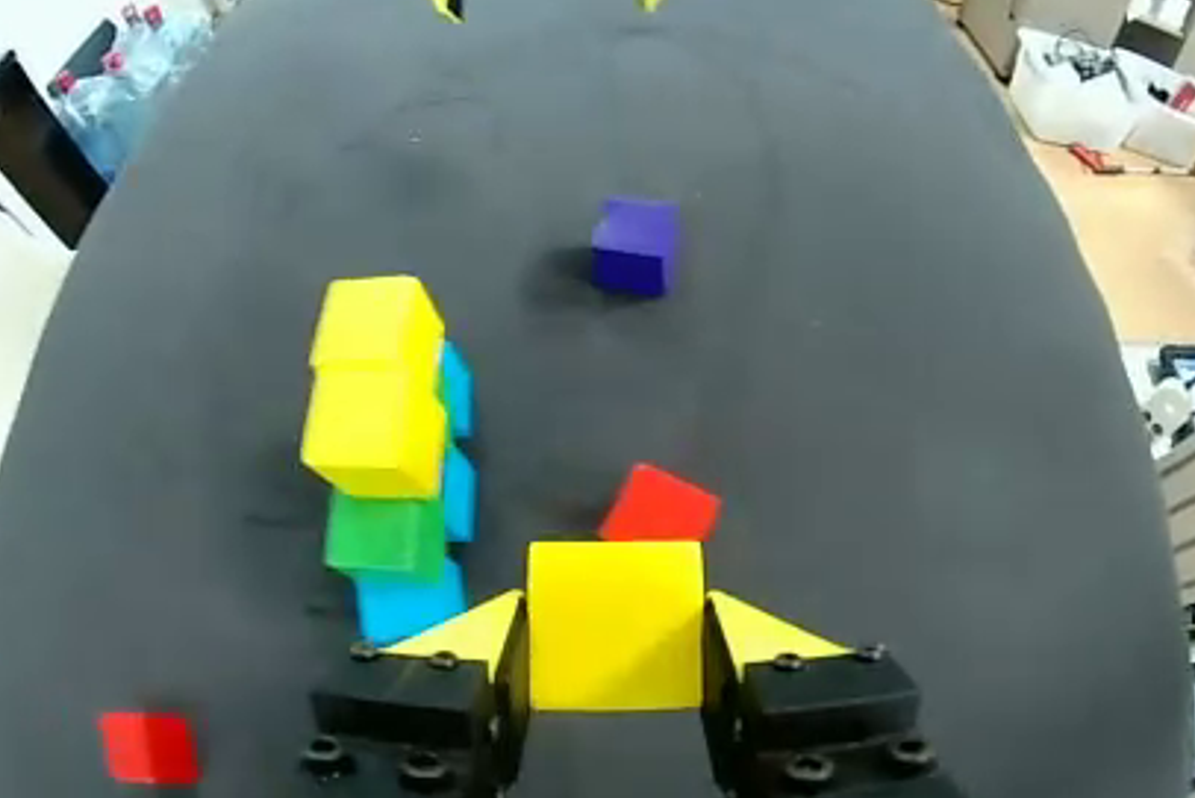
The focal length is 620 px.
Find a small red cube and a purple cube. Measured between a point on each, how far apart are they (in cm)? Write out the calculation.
Small red cube: at (660, 507), depth: about 20.4 cm
Purple cube: at (634, 237), depth: about 25.9 cm
Offset in the image plane: about 10.3 cm
Depth offset = 25.9 - 20.4 = 5.5 cm
Total distance = sqrt(offset in the image plane^2 + depth offset^2) = sqrt(10.3^2 + 5.5^2) = 11.7 cm
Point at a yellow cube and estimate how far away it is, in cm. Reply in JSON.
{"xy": [616, 605], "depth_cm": 10.3}
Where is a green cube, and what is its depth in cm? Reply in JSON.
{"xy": [372, 537], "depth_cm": 17.3}
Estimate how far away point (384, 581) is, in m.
0.185
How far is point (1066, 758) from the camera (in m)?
0.165
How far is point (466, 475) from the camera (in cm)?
23.1
